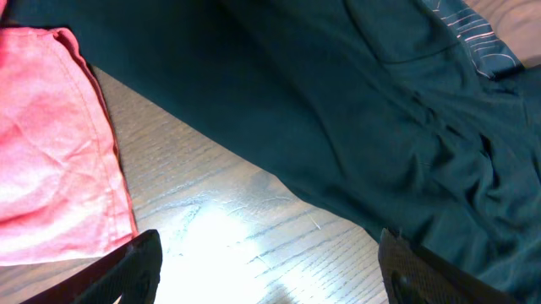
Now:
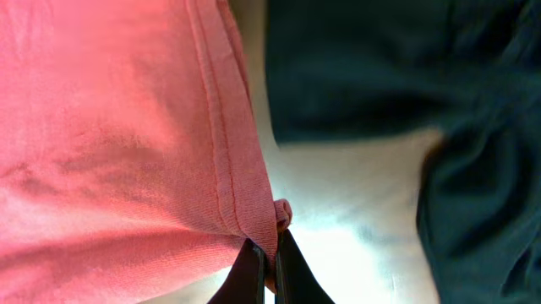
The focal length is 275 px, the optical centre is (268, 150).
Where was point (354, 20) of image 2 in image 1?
out of view
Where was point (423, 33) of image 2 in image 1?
out of view
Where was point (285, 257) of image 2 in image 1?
on the gripper
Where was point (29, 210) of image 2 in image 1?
out of view
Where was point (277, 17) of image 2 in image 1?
out of view
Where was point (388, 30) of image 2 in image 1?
out of view
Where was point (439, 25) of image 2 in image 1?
out of view
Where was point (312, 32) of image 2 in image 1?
out of view
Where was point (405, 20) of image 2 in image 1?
out of view
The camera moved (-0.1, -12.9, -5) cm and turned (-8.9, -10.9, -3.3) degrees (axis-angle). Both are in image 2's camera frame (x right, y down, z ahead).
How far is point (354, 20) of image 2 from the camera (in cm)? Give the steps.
In image 1: out of view, so can't triangulate
Depth ≈ 23.5 cm
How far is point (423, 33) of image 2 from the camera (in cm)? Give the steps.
In image 1: out of view, so can't triangulate
Depth ≈ 23.3 cm
